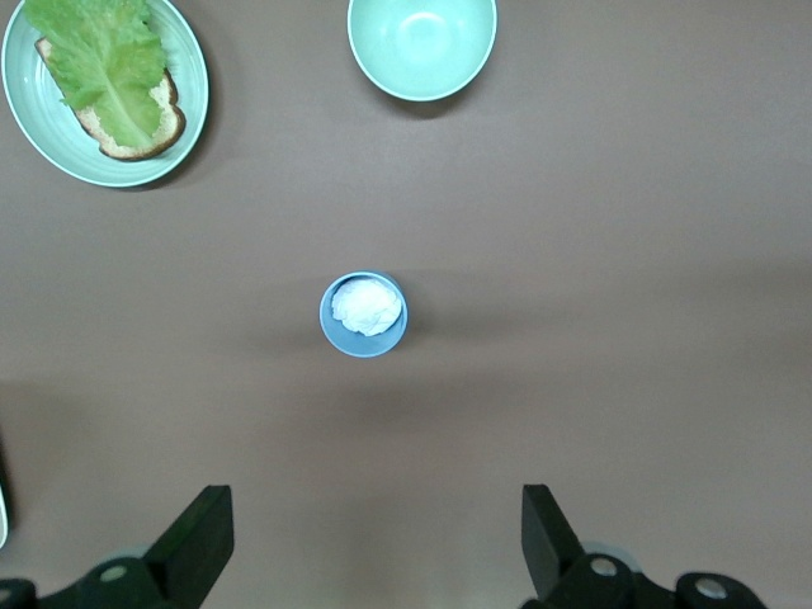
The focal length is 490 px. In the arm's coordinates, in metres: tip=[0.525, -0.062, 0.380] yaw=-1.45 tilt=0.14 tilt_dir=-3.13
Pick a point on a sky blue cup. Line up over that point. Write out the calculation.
Sky blue cup: at (359, 345)
Spot straight below the gripper: (404, 297)
Gap right in the image ≈ -0.047 m
Gap up in the image ≈ -0.051 m
Image right, in the arm's axes = (cos(yaw), sin(yaw)) = (cos(-1.45), sin(-1.45)) = (0.121, -0.993)
Image up, in the arm's axes = (-sin(yaw), cos(yaw)) = (0.993, 0.121)
Move = gap right · image right + gap up · image up = -0.047 · (0.121, -0.993) + (-0.051) · (0.993, 0.121) = (-0.056, 0.040) m
Target = tip + move = (0.525, -0.062) + (-0.056, 0.040) = (0.469, -0.022) m
Distance to move = √((-0.056)² + 0.040²) = 0.069 m
Lined up before moving (within 0.02 m)? 0.069 ≥ 0.02, so no
